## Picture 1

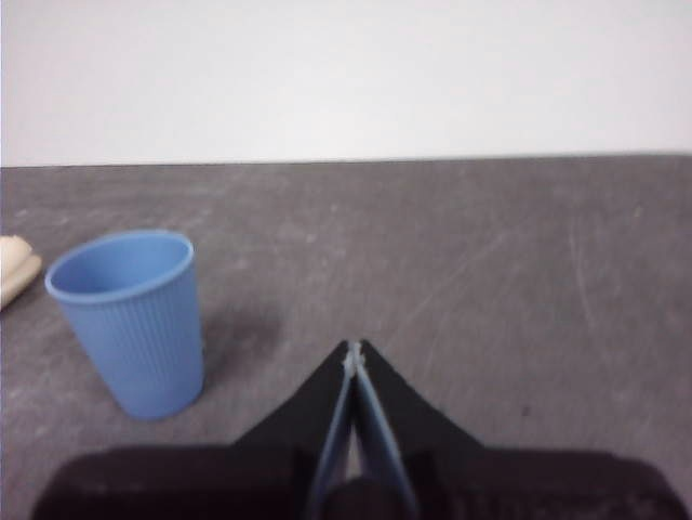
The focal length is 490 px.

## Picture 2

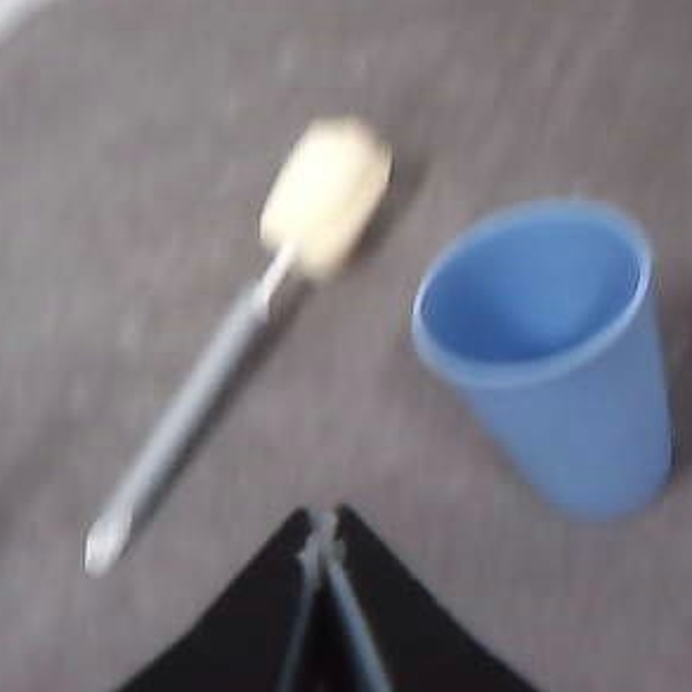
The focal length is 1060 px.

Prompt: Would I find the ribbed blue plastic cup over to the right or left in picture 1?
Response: left

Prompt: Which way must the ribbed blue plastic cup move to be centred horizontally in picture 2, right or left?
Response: left

